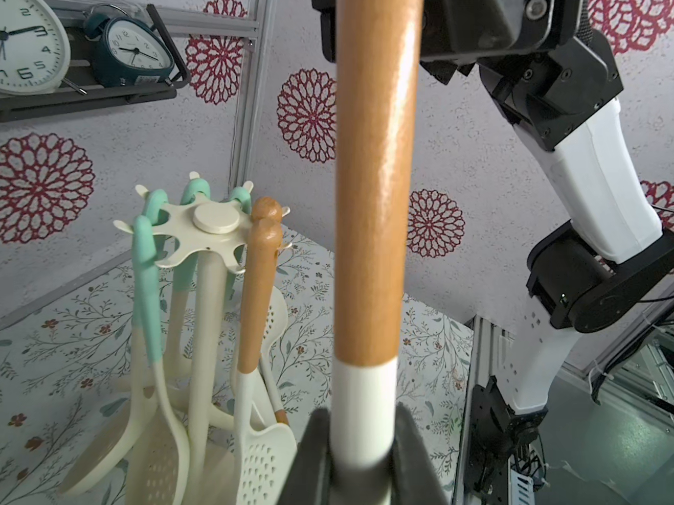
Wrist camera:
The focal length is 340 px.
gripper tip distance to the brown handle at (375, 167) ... 7.1 cm
